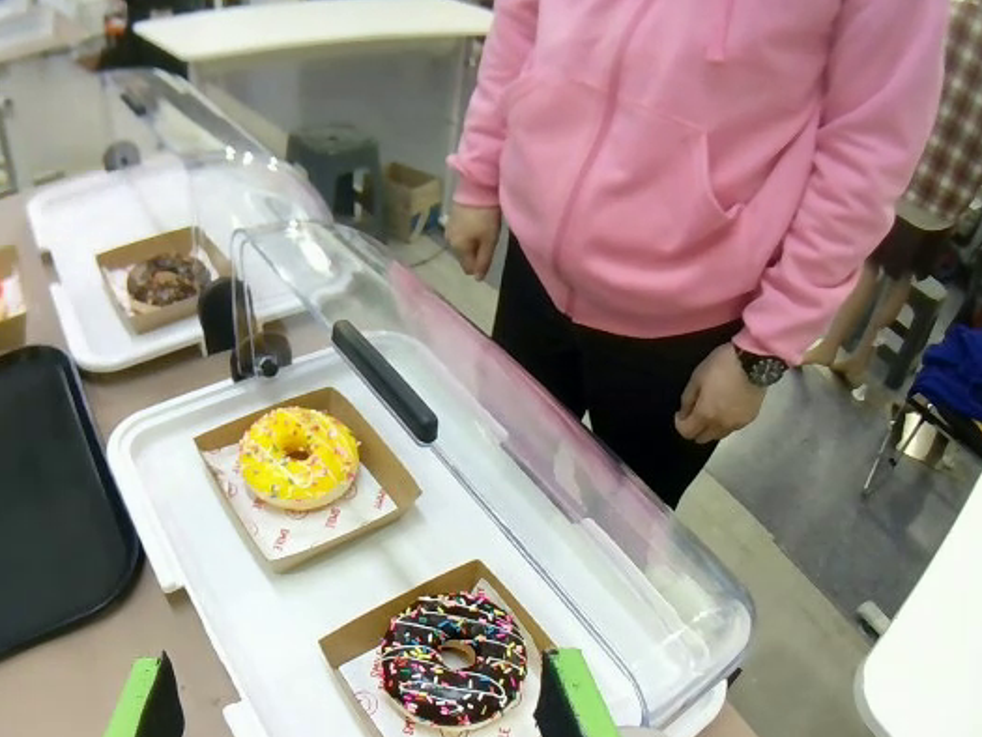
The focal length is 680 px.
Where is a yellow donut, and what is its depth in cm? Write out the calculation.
Position in the image: (298, 453)
Endpoints: (240, 459), (358, 459)
Size in pixels = 358 - 240 = 118 px
True size ≈ 9.1 cm
Depth = focal length × true size / size in pixels = 680 × 9.1 / 118 = 52.4 cm
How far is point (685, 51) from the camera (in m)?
0.434
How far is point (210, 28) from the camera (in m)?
1.709
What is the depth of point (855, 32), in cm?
35.6
